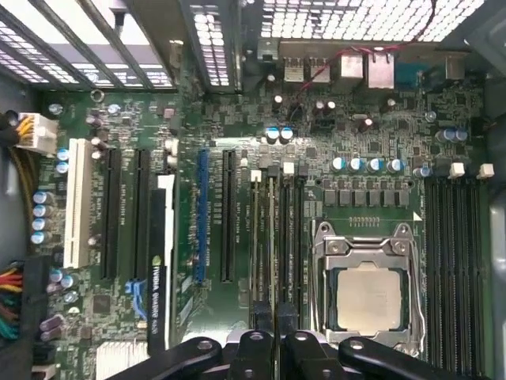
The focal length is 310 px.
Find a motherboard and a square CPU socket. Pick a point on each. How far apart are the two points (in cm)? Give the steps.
Motherboard: at (304, 207), depth: about 22.1 cm
Square CPU socket: at (369, 298), depth: about 21.0 cm
Difference across the image: about 7.4 cm
Depth difference = 22.1 - 21.0 = 1.1 cm
Distance = sqrt(difference across the image^2 + depth difference^2) = sqrt(7.4^2 + 1.1^2) = 7.5 cm
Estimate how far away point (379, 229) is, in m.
0.220
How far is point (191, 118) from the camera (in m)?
0.173
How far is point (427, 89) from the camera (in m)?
0.226
